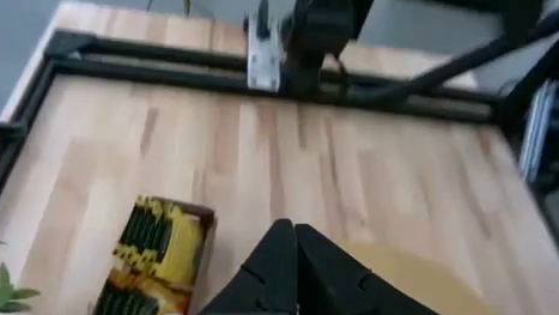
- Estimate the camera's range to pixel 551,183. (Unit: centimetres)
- 79.7 cm
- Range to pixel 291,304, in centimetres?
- 6.4 cm
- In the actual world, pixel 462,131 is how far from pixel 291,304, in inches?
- 26.5 in
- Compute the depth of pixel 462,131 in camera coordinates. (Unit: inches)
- 26.0 in
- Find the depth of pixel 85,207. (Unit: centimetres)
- 43.9 cm
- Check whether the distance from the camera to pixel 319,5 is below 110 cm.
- yes
